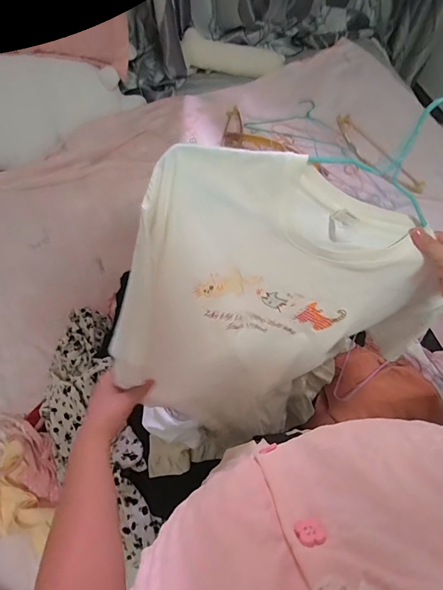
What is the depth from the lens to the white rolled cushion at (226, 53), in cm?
131.3
